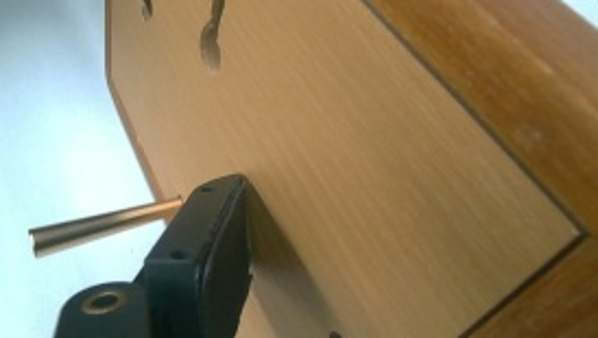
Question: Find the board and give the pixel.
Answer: 385,131

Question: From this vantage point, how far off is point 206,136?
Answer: 11.2 cm

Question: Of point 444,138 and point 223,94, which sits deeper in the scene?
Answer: Point 223,94

